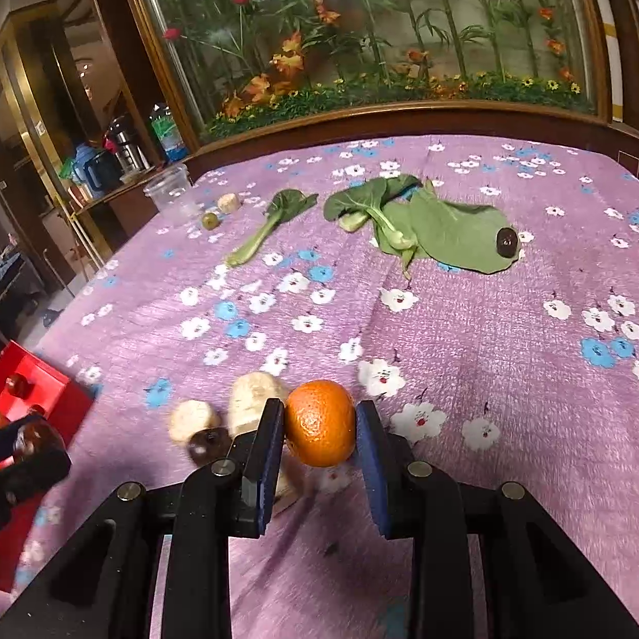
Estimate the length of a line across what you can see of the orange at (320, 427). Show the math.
Real size ≈ 3.5 cm
Edges: (320, 379), (320, 467)
Apparent size = 467 - 379 = 88 px
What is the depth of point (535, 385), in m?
0.141
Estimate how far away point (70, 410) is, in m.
0.200
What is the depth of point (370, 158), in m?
0.428
